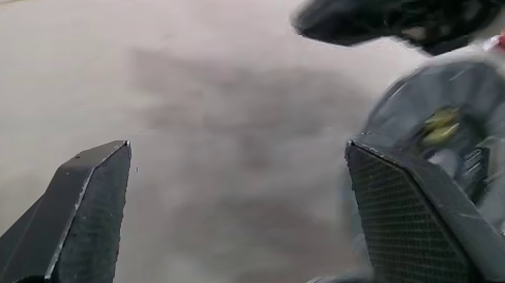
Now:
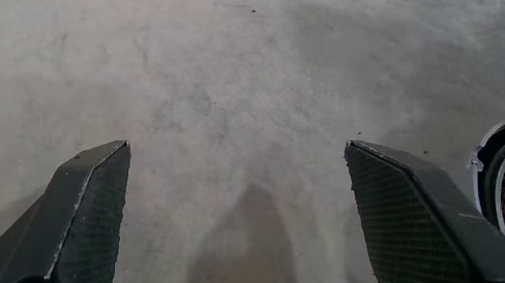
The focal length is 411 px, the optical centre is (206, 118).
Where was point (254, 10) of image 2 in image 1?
hidden
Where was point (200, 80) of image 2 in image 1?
hidden
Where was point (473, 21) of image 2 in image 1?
[302, 156]
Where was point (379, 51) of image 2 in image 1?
[219, 198]
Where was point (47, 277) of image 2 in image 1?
on the gripper
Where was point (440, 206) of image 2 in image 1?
on the gripper
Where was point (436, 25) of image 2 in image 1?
[271, 164]
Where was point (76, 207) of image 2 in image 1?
on the gripper
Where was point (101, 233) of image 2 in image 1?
on the gripper
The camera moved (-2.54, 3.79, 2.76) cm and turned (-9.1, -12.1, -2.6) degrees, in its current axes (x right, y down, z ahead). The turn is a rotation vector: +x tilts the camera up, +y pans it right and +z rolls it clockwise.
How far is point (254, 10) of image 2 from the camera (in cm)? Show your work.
In image 1: hidden, so can't triangulate
Estimated depth ~ 18.3 cm
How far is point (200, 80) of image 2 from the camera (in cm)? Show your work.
In image 1: hidden, so can't triangulate
Estimated depth ~ 15.0 cm
